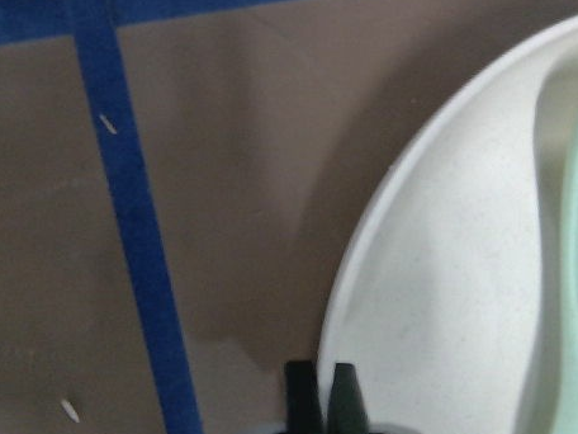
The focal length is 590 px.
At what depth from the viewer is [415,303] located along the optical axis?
0.181 m

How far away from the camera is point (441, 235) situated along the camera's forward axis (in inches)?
7.11

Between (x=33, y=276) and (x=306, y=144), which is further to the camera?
(x=306, y=144)

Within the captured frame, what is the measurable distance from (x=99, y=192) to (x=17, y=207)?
0.019 m

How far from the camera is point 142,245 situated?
15.4 cm

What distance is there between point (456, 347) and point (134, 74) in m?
0.128

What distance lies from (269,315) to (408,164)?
0.059 meters

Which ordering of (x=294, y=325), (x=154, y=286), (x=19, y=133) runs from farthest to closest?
(x=294, y=325) > (x=154, y=286) > (x=19, y=133)

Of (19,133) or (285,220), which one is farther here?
(285,220)

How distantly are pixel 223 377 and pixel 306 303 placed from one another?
3.2cm

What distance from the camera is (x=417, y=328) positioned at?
183 millimetres

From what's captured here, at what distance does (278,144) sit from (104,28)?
0.054 metres

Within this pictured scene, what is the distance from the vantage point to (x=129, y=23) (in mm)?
140

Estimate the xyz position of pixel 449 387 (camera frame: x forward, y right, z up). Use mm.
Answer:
(191, 51, -54)

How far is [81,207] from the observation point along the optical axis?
5.70 inches

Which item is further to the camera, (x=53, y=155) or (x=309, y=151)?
(x=309, y=151)

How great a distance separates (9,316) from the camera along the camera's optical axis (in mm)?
143

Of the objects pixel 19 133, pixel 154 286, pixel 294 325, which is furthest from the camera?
pixel 294 325

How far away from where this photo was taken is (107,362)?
0.514 feet

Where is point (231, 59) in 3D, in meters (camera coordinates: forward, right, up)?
(0.153, -0.015, 0.041)

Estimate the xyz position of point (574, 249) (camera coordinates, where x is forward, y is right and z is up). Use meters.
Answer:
(0.195, 0.092, -0.010)

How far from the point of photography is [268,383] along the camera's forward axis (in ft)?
0.590

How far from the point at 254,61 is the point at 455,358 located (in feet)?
0.368
